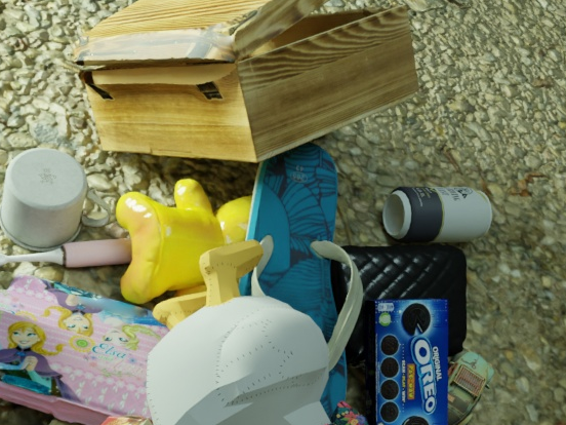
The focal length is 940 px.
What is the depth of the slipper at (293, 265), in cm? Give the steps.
Edge pixels: (317, 144), (328, 415)
Actual span across the view ≈ 25.5 cm
Span in pixels = √((328 − 317)² + (415 − 144)²) = 271 px
Distance = focal length × actual span / span in pixels = 940 × 25.5 / 271 = 88.5 cm
